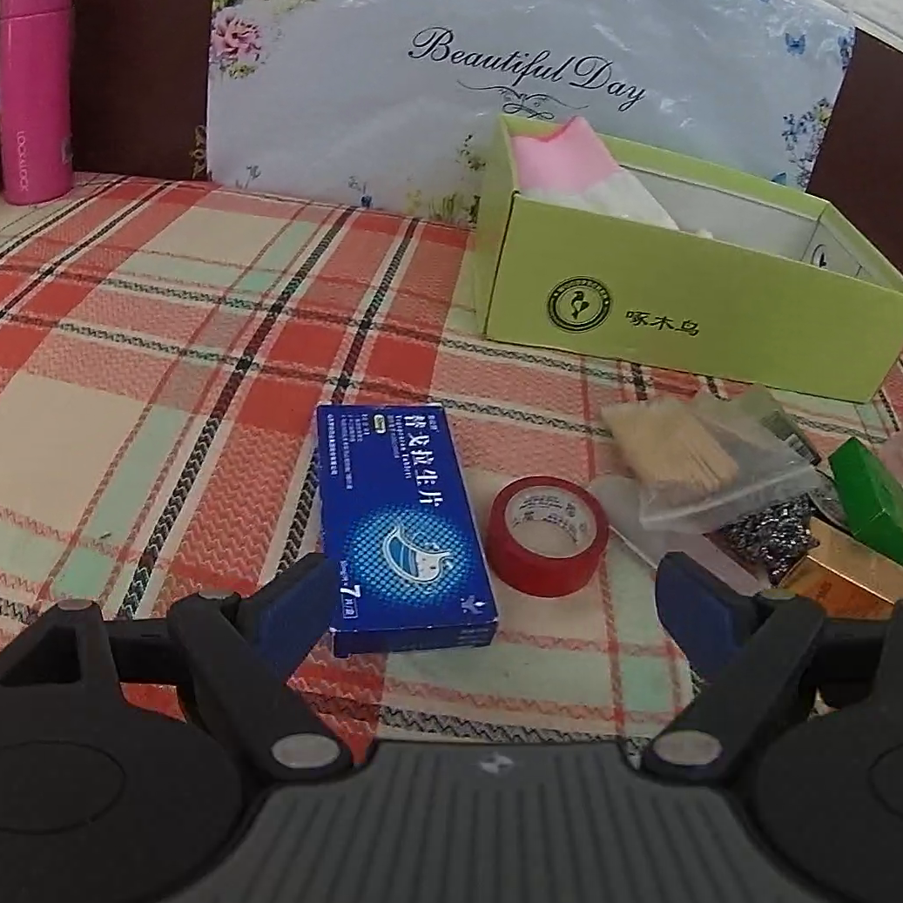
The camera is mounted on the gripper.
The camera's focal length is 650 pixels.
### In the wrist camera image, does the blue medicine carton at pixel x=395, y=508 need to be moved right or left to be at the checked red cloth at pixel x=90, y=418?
left

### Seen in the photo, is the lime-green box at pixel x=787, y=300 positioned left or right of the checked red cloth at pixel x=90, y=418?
right

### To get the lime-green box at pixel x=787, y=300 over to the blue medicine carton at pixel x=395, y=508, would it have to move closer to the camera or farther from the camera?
closer

